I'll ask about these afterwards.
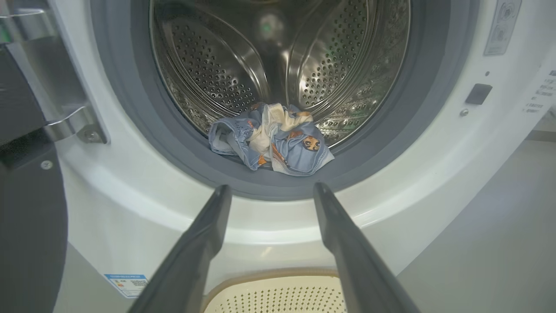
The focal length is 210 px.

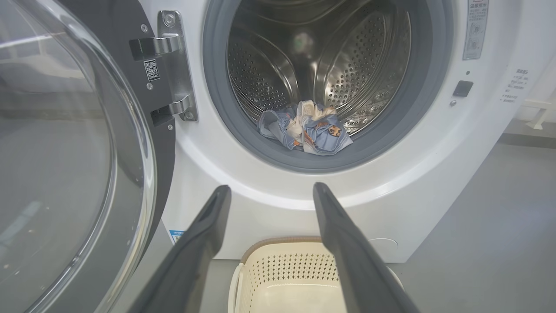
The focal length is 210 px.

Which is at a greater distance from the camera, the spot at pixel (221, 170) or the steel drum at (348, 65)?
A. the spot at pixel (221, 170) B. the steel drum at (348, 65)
B

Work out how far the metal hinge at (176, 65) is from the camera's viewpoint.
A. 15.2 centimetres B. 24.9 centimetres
B

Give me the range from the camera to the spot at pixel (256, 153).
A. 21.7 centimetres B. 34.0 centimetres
B

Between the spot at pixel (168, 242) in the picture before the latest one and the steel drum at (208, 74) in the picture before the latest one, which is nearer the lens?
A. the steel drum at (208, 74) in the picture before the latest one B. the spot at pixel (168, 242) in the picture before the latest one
B

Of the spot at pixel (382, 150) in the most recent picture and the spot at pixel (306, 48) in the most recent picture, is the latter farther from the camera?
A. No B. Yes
B

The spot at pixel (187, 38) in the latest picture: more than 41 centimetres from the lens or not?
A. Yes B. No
B

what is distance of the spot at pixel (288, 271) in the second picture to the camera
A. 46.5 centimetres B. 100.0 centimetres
A

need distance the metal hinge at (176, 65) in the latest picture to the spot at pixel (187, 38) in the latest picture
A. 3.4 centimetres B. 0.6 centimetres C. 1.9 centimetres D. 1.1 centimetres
A

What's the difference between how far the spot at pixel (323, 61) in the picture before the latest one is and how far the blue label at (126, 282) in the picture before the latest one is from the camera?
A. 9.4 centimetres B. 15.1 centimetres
B

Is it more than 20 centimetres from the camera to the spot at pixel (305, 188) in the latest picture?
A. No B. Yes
B

